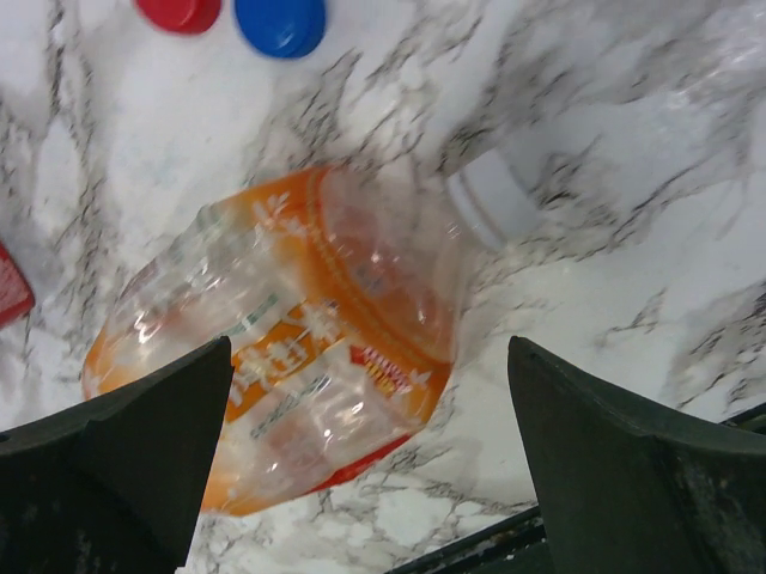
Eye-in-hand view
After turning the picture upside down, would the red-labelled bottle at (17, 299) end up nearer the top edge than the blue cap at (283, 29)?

Yes.

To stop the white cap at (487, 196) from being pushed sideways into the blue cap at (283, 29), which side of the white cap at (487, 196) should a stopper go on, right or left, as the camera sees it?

Left.

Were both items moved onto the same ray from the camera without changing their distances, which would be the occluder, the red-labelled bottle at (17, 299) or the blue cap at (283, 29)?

The blue cap.

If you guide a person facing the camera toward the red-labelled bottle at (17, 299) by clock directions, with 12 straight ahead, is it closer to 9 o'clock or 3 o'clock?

3 o'clock.

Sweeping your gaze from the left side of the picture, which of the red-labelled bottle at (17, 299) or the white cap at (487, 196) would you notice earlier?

The red-labelled bottle.

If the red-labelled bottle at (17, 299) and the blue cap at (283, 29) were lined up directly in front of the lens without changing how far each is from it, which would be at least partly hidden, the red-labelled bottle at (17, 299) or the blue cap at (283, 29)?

The red-labelled bottle.

